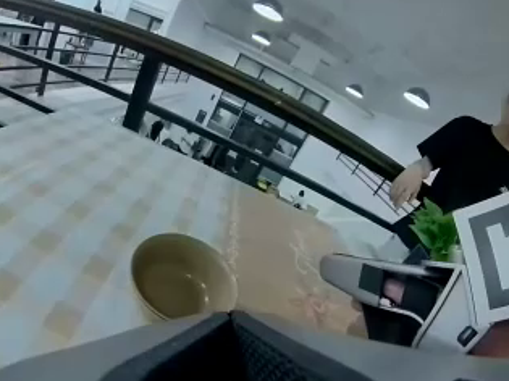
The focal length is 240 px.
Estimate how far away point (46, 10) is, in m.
0.68
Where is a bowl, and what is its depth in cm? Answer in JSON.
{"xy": [183, 276], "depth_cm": 29.2}
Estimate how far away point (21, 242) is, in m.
0.24
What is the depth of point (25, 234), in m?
0.26
